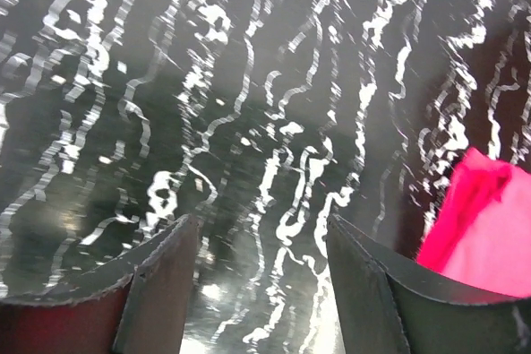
Along the direction of approach, how far does the cloth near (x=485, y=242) lie ahead of the tips, in cm? Return JSON.
Answer: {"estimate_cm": 8.9}
Exercise: find the lateral displacement from the fingertips to the cloth. (Unit: cm) Return JSON. Use signs: + is right.
Answer: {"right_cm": 21.9}
